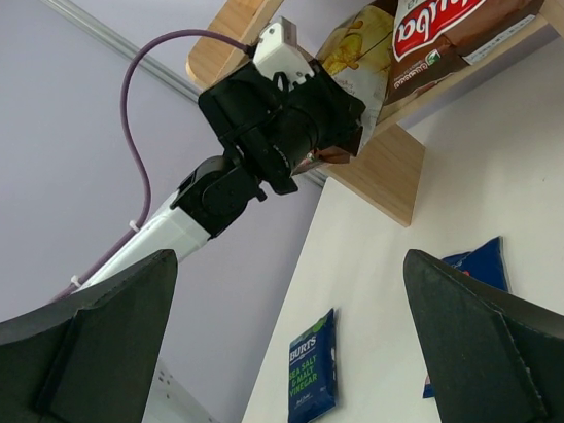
[request] Give me the range from the camera to point column 258, row 269.
[reply] 1070 mm
[request] Give me the range from the camera to point column 191, row 290.
[reply] 964 mm
[request] Give me the range from the camera to point column 255, row 249.
[reply] 1080 mm
[request] Give me the range from the camera to point column 40, row 330.
[reply] 77 mm
[request] Give me the range from the camera to point column 68, row 54.
[reply] 977 mm
[request] Give me the range from the camera to point column 69, row 378.
[reply] 81 mm
[request] From the camera, how far is point column 534, row 331?
[reply] 71 mm
[request] What is the direct line distance between point column 534, row 331 and point column 69, row 378?
[reply] 89 mm
